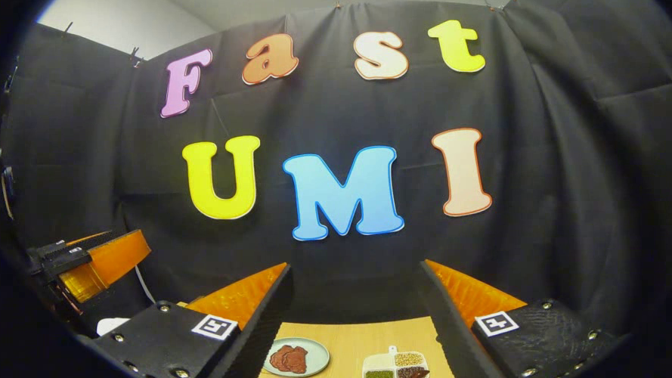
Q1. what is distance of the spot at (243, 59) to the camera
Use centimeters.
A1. Around 81.2 cm

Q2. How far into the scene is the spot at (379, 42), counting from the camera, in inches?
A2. Around 30.2 in

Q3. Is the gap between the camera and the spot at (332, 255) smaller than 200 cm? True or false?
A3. True

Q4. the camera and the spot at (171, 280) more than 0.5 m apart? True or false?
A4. True

